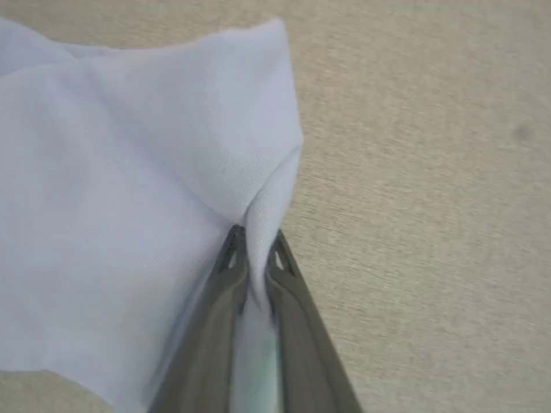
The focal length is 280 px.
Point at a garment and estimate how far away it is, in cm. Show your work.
Location: (80, 158)
Endpoints: (72, 379), (90, 47)
Size in pixels = √((90 − 72)² + (379 − 47)²) = 332 px
True size ≈ 17.1 cm
Depth = focal length × true size / size in pixels = 280 × 17.1 / 332 = 14.4 cm
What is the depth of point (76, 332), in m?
0.136
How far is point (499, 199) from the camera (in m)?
0.165
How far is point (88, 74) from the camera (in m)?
0.141
